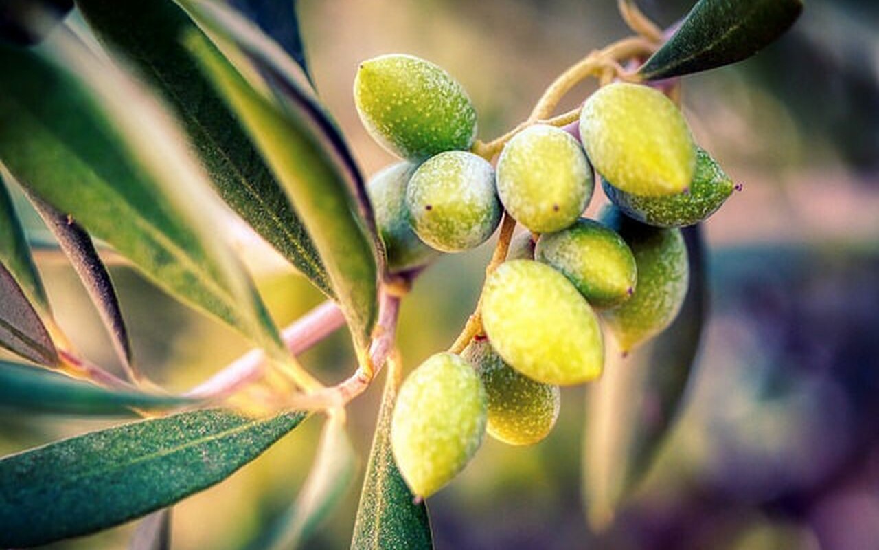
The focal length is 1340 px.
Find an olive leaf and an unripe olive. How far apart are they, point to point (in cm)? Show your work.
Olive leaf: at (307, 179), depth ≈ 17.3 cm
Unripe olive: at (650, 280), depth ≈ 21.4 cm
Difference across the image ≈ 5.2 cm
Depth difference = 21.4 - 17.3 = 4.1 cm
Straight-line distance = √(difference across the image² + depth difference²) = √(5.2² + 4.1²) = 6.6 cm
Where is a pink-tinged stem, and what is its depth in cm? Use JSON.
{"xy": [257, 358], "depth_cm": 22.2}
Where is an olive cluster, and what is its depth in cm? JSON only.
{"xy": [537, 258], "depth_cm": 20.2}
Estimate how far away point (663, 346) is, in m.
0.285
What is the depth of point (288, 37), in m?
0.181
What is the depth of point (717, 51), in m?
0.199
